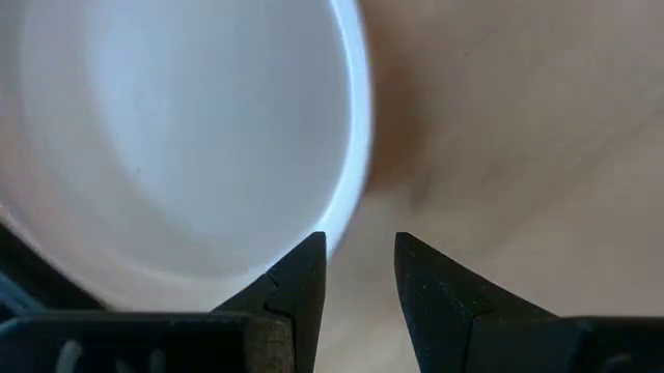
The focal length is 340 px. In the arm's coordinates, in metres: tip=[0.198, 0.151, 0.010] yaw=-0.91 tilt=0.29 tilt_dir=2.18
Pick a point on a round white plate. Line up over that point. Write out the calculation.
Round white plate: pixel (177, 136)
Where the gripper would land: (376, 221)
Error right in the picture ≈ -0.084 m
Error up in the picture ≈ 0.029 m
Picture right, in the arm's axes = (cos(yaw), sin(yaw)) = (cos(-0.91), sin(-0.91)) = (0.614, -0.790)
Picture up, in the arm's axes = (-sin(yaw), cos(yaw)) = (0.790, 0.614)
Move = error right × picture right + error up × picture up = -0.084 × (0.614, -0.790) + 0.029 × (0.790, 0.614) = (-0.029, 0.084) m
Target = tip + move = (0.198, 0.151) + (-0.029, 0.084) = (0.169, 0.235) m
Length of the move = √((-0.029)² + 0.084²) = 0.089 m
Already lined up (within 0.02 m)? 0.089 ≥ 0.02, so no
